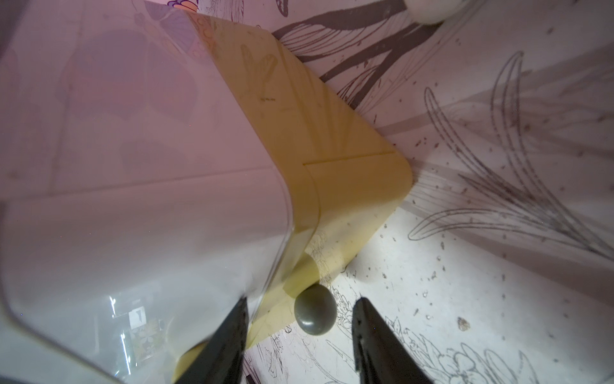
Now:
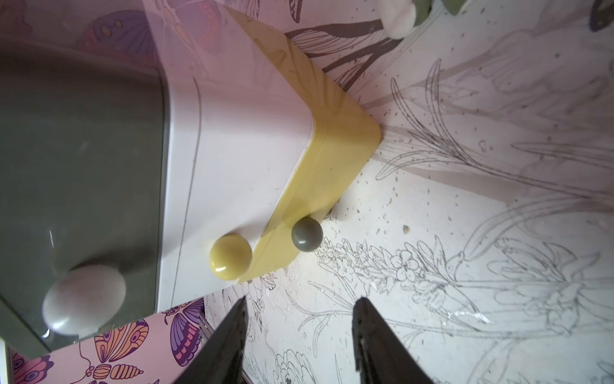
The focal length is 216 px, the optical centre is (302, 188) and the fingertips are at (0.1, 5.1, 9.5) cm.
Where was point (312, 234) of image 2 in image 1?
[320, 314]
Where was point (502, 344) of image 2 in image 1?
out of view
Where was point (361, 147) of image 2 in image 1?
[381, 206]
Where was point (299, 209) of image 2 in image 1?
[304, 276]
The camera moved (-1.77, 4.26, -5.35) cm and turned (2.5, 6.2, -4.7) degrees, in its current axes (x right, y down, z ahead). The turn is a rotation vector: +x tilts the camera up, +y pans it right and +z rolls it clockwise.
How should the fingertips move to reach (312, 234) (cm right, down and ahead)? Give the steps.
Match in image 1: (320, 314)
Lens distortion: small
Corrected for the turn = (320, 314) rotated by (-2.5, -6.2, 4.7) degrees = (286, 327)
Shift in y = 327 - 234 = 93 px
Pixels from centre = 327 - 188 = 139 px
Depth = (focal length * move down - pixels from centre * move ahead) / shift = (216 * 4.26 - 139 * (-5.35)) / 93 = (920.16 - (-743.65)) / 93 = 1663.81 / 93 = 17.9 cm
Right of the camera: about 0.9 cm
Down from the camera: about 3.6 cm
Offset = (right, down, depth) - fingertips = (0.9, 3.6, 17.9) - (0.1, 5.1, 9.5) = (0.8, -1.5, 8.4) cm
Is that point where the fingertips would close? no
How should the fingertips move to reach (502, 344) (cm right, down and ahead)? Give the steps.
Match in image 1: out of view, so can't triangulate
Depth by eye: about 12.4 cm
Right of the camera: about 11.5 cm
Down from the camera: about 8.4 cm
Offset = (right, down, depth) - fingertips = (11.5, 8.4, 12.4) - (0.1, 5.1, 9.5) = (11.4, 3.3, 2.9) cm
Is that point where the fingertips would close? no
